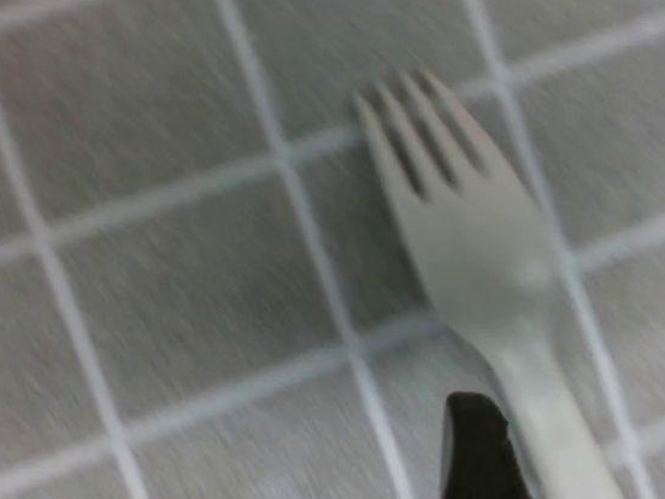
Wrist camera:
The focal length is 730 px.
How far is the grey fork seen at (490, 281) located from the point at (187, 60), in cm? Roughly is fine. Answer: approx. 8 centimeters
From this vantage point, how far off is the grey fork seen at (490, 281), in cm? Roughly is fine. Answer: approx. 15 centimeters
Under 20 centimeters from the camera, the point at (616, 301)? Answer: yes
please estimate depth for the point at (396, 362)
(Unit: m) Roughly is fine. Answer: approx. 0.15 meters
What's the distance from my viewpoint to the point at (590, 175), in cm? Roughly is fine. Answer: approx. 16 centimeters
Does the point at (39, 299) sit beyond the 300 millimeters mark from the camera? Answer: no
